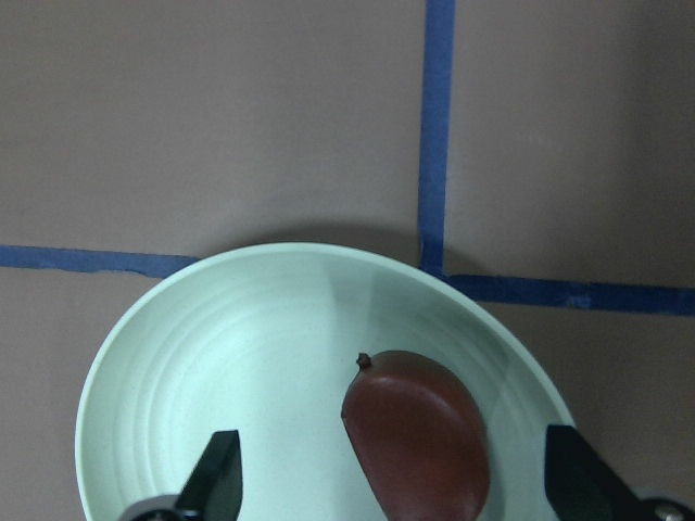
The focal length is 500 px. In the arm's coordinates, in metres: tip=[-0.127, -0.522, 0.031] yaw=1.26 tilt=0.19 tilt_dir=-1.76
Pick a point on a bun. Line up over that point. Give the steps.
Bun: pixel (419, 435)
Spot straight below the gripper: (390, 439)
Error right in the image: about 0.009 m
Error up in the image: about 0.002 m
Image right, in the arm's axes = (cos(yaw), sin(yaw)) = (cos(1.26), sin(1.26)) = (0.306, 0.952)
Image up, in the arm's axes = (-sin(yaw), cos(yaw)) = (-0.952, 0.306)
Move = error right * image right + error up * image up = 0.009 * (0.306, 0.952) + 0.002 * (-0.952, 0.306) = (0.001, 0.009) m
Goal = tip + move = (-0.127, -0.522) + (0.001, 0.009) = (-0.126, -0.513) m
Length of the move = sqrt(0.001^2 + 0.009^2) = 0.009 m
Lined up before moving (within 0.02 m)? 0.009 < 0.02, so yes
